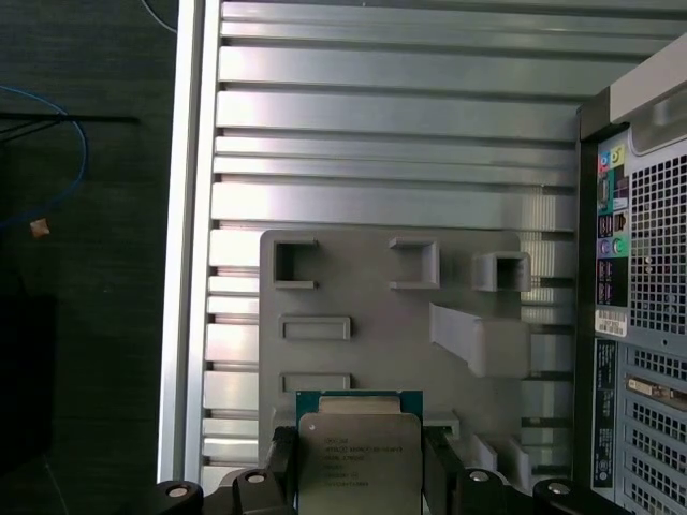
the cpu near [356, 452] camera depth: 0.140 m
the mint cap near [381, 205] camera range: not visible
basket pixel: no basket in view
